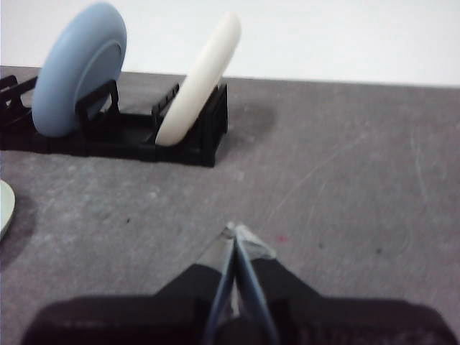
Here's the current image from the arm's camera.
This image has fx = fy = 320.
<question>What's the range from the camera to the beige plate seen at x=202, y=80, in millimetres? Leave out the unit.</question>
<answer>338</answer>
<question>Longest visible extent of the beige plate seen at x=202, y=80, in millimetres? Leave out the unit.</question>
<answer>171</answer>
